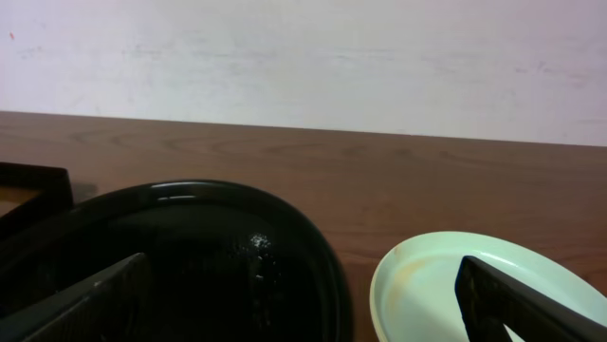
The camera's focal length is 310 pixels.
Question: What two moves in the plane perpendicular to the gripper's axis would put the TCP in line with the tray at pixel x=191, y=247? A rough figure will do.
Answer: To center the tray at pixel x=191, y=247 on the tool axis, the gripper moves 116 millimetres left and 136 millimetres down.

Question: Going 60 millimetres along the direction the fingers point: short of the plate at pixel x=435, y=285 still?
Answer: Yes

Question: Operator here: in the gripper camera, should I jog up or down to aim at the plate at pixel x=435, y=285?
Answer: Aiming the end effector at the plate at pixel x=435, y=285 requires, in the camera image, a move down.

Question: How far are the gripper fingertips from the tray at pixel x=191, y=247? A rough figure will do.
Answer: The gap between the jaw tips and the tray at pixel x=191, y=247 is about 258 millimetres.

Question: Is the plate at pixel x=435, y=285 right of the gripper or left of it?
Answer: To line up with the plate at pixel x=435, y=285, the gripper must shift right.

